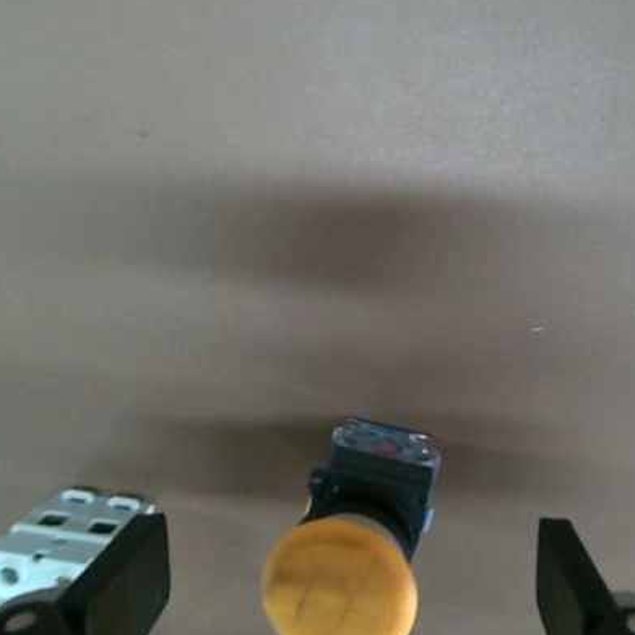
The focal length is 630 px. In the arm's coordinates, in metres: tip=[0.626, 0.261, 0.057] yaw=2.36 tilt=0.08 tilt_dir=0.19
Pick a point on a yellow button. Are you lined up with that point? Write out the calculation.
Yellow button: pixel (340, 588)
Spot straight below the gripper: (359, 534)
Offset right in the picture ≈ -0.003 m
Offset up in the picture ≈ -0.004 m
Picture right, in the arm's axes = (cos(yaw), sin(yaw)) = (cos(2.36), sin(2.36)) = (-0.710, 0.704)
Picture up, in the arm's axes = (-sin(yaw), cos(yaw)) = (-0.704, -0.710)
Move = offset right · picture right + offset up · picture up = -0.003 · (-0.710, 0.704) + (-0.004) · (-0.704, -0.710) = (0.005, 0.001) m
Target = tip + move = (0.626, 0.261) + (0.005, 0.001) = (0.631, 0.262) m
Length of the move = √(0.005² + 0.001²) = 0.005 m
Lined up (within 0.02 m)? 0.005 < 0.02, so yes
